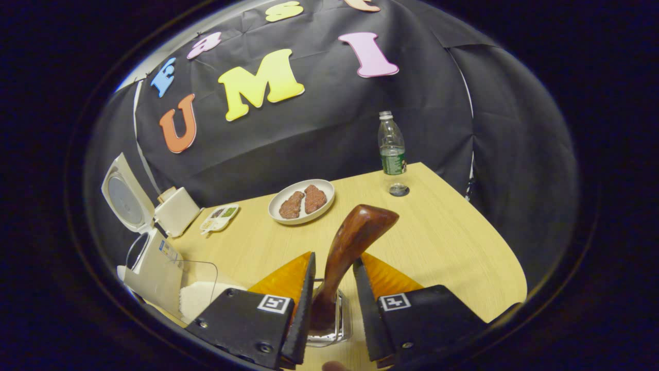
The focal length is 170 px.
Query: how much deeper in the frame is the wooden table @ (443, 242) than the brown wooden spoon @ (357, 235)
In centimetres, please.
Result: 13.0
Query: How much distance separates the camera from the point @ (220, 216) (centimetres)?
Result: 51.4
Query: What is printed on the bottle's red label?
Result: The label is green, not red.
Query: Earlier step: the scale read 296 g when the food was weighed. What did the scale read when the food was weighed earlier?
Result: The scale read 296 g.
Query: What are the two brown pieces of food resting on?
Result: A round, light-coloured plate.
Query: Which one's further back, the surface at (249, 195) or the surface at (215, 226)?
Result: surface at (249, 195)
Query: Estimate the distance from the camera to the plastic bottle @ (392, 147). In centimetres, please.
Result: 33.3
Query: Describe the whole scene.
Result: A gripper with black and orange fingers is at a light wooden table, with a shiny brown wooden object between its fingers. On the table are a plate of brown food, a clear bottle and some white items, including an appliance with its lid raised. Behind it hangs a black cloth with colourful letters.
